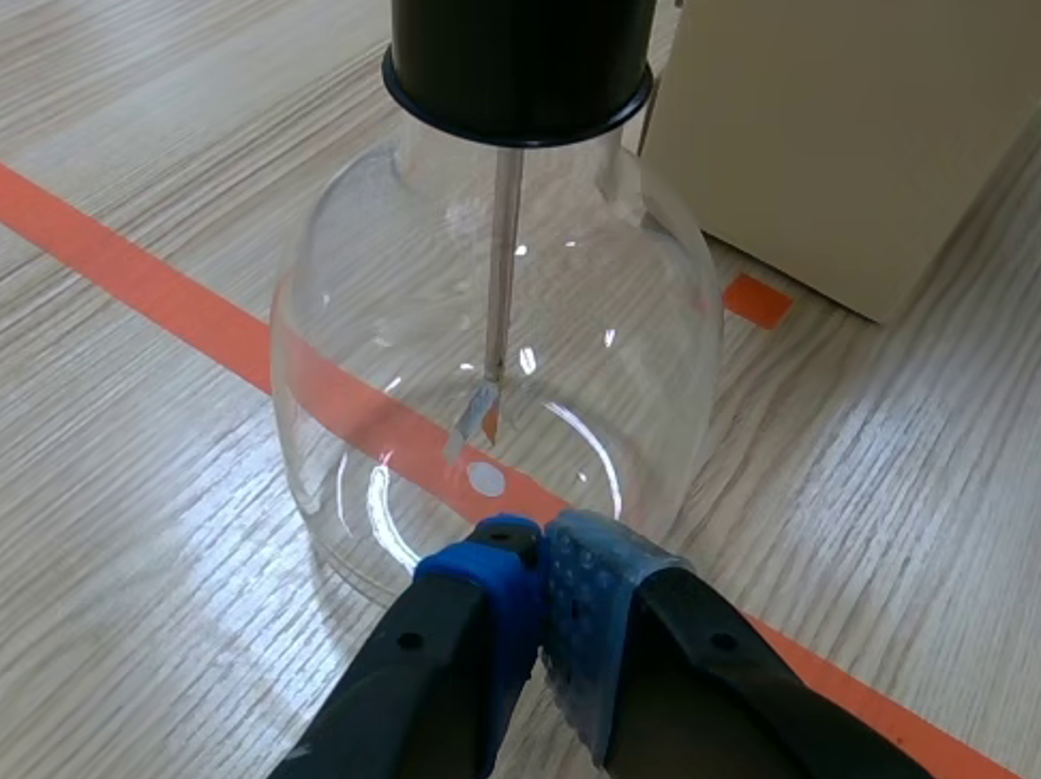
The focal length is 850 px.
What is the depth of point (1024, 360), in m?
0.26
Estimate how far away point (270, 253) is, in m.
0.26
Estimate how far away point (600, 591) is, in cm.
11.0
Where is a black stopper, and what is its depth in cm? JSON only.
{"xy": [508, 67], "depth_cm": 10.8}
